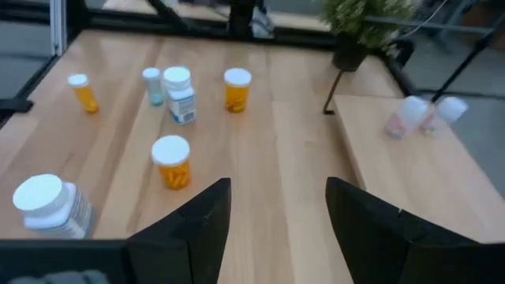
For the small bottle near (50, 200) to get to the white cap near (170, 146), it must be dragged across the image to the right.
Vertical direction in the photo, the small bottle to the white cap near (170, 146): up.
